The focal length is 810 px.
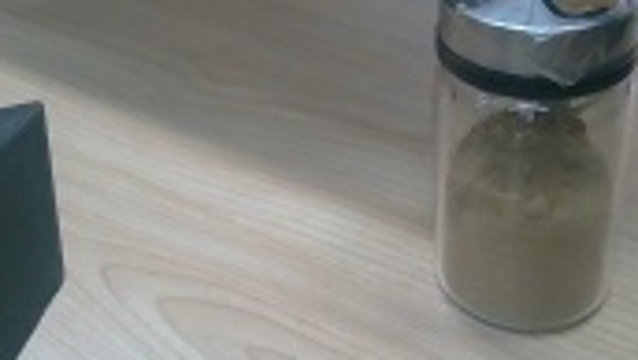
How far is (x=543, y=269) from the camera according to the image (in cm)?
29.1

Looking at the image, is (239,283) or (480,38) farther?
(239,283)

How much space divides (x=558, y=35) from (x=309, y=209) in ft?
0.583

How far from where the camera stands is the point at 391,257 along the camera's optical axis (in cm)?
35.1

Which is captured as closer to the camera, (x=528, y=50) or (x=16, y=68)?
(x=528, y=50)

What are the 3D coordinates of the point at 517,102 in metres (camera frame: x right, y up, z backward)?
(0.061, 0.024, -0.245)

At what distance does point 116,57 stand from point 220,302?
231mm

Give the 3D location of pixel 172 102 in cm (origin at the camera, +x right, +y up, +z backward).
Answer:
(-8.3, 4.5, -46.3)

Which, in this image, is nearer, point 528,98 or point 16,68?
point 528,98

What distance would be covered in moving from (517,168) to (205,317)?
0.142m

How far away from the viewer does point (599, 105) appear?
24.7 cm

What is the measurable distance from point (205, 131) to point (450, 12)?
0.705 ft

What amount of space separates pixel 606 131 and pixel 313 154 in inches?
7.29

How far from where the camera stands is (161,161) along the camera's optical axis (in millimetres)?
418

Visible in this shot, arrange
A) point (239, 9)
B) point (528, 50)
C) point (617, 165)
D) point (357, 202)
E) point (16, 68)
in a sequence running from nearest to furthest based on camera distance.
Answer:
1. point (528, 50)
2. point (617, 165)
3. point (357, 202)
4. point (16, 68)
5. point (239, 9)

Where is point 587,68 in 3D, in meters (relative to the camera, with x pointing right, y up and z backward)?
(0.080, 0.033, -0.235)

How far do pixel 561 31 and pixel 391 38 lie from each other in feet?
0.926

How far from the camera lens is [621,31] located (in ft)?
0.765

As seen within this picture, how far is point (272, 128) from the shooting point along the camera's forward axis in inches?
17.15

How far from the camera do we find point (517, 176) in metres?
0.266

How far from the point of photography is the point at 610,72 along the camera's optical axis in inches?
9.42

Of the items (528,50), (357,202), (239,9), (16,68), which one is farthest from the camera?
(239,9)

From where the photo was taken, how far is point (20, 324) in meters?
0.089
